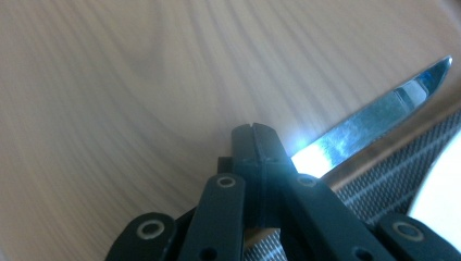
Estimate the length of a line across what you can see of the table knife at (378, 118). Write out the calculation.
True size ~ 1.4 cm
Opposite edges: (369, 104), (386, 131)
Apparent size = sqrt((386 - 369)**2 + (131 - 104)**2) = 32 px
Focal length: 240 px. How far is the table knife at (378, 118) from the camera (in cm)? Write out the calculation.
Distance = focal length * true size / apparent size = 240 * 1.4 / 32 = 10.5 cm
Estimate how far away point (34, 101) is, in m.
0.122
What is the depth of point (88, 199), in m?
0.114
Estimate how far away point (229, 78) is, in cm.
11.7
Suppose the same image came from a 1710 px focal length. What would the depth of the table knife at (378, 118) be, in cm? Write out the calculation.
Distance = focal length * true size / apparent size = 1710 * 1.4 / 32 = 74.8 cm
